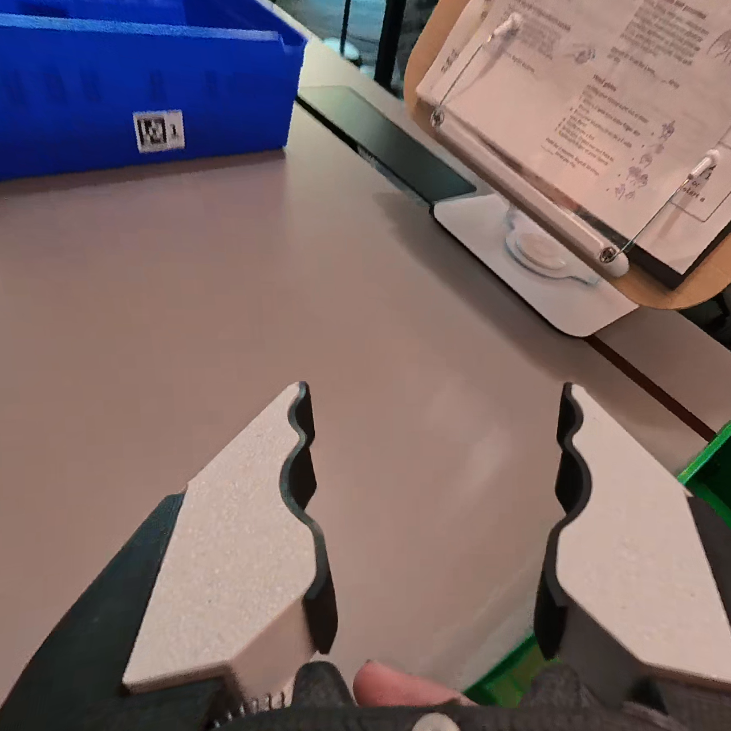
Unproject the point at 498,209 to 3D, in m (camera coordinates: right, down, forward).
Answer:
(0.166, -0.184, 0.567)

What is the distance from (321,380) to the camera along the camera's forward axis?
1.103ft

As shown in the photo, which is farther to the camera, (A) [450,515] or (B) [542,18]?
(B) [542,18]

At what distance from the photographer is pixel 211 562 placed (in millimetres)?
75

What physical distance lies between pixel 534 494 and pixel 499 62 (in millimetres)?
350

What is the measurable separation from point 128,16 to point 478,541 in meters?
0.627

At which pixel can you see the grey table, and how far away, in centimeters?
(126,320), 33.9 centimeters

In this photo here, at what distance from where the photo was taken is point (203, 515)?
86mm

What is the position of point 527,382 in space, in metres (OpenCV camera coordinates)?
(0.140, 0.017, 0.376)

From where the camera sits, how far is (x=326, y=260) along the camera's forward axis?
43.1 cm

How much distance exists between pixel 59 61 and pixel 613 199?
1.304ft

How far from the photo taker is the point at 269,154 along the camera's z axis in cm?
53.1

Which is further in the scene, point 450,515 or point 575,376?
point 575,376

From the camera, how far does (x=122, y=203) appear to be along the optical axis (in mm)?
423

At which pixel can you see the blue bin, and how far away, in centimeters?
[96, 72], 39.4 centimeters

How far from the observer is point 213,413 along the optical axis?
30.1cm

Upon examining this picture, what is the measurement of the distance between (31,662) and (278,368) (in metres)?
0.275

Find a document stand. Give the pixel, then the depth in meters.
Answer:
(689,72), 0.321 meters

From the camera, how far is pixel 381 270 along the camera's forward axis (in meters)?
0.440
